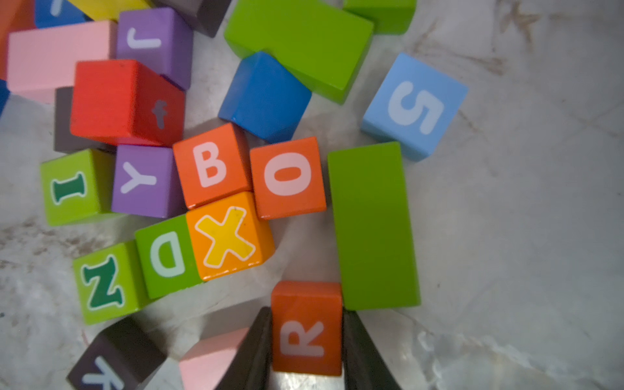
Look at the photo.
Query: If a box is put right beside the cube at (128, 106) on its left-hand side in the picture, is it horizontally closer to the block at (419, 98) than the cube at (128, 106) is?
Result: No
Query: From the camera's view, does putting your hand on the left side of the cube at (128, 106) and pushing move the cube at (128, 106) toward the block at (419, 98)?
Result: Yes
